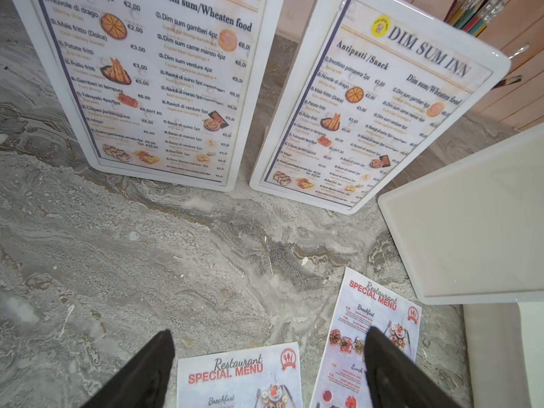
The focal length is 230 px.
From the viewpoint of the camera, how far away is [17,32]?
28.5 centimetres

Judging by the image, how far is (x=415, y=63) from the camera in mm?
188

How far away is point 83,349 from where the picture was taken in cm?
21.9

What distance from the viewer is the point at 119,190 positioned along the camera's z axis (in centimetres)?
26.8

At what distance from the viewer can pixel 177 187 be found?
0.29 metres

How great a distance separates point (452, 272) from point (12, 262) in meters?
0.51

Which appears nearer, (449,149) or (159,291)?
(159,291)

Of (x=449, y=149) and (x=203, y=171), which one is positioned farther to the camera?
(x=449, y=149)

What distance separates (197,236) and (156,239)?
46 mm

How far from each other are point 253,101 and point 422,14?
0.13 metres

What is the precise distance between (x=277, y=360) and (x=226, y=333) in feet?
0.22

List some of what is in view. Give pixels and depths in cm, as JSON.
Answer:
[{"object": "loose red menu", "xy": [240, 374], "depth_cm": 25.2}]

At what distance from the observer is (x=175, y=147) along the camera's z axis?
24.3 cm

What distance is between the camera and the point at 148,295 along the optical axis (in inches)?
9.74

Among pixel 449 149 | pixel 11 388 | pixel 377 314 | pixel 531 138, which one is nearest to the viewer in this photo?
pixel 11 388

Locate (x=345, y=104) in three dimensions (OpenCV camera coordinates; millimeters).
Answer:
(69, -87, 217)

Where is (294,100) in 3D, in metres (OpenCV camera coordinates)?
(0.021, -0.090, 0.215)

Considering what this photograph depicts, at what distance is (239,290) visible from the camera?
0.28 metres
